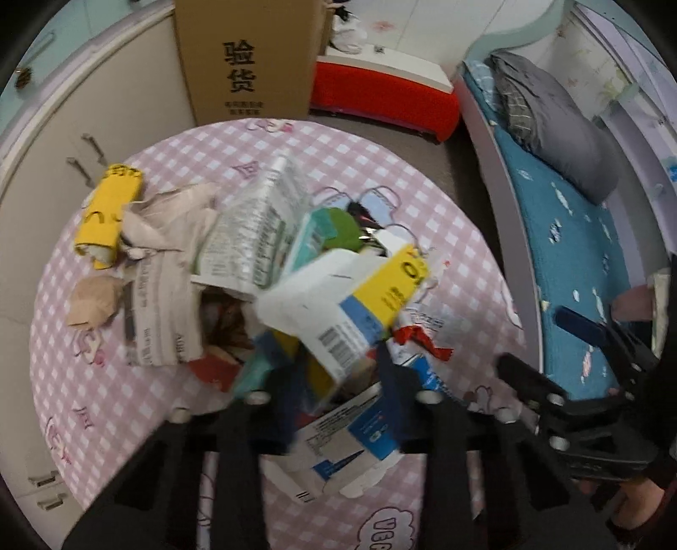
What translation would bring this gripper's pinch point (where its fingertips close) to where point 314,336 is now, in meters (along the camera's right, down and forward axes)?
(-0.010, -0.014, -0.032)

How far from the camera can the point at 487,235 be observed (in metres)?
1.162

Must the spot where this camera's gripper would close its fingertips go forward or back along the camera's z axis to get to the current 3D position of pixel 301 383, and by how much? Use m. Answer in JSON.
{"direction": "back", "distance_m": 0.042}

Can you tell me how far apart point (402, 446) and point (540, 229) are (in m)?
0.959

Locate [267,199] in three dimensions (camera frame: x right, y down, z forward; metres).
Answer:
(-0.034, -0.039, 0.113)

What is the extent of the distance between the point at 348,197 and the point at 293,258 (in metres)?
0.117

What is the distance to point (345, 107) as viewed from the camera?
3.625 ft

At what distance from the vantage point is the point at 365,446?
124 mm

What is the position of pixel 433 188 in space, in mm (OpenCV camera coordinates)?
(102, -104, 260)

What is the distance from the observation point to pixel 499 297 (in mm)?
236

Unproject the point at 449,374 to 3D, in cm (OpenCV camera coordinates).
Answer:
(9.6, 8.1, 20.5)

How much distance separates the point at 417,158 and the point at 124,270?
138.5 centimetres

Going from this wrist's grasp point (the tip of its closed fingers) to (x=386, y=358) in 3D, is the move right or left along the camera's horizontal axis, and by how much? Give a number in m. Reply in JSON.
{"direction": "right", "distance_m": 0.018}

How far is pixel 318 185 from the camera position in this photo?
23.5 centimetres

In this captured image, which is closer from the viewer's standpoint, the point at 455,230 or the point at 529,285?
the point at 455,230

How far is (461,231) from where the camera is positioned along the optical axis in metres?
0.250

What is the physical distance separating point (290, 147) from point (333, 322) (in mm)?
218

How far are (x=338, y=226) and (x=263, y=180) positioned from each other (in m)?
0.079

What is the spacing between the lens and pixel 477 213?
1.194 m

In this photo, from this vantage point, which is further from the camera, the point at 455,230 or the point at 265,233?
the point at 455,230

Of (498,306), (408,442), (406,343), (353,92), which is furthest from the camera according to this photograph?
(353,92)

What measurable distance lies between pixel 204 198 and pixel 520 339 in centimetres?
33.3

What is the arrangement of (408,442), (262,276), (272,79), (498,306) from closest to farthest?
(408,442)
(262,276)
(498,306)
(272,79)

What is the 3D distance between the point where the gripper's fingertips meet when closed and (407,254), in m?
0.065

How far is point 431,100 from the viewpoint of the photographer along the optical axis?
3.277 ft

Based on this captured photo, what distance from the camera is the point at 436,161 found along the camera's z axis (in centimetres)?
125.6

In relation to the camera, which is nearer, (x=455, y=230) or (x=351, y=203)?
(x=351, y=203)
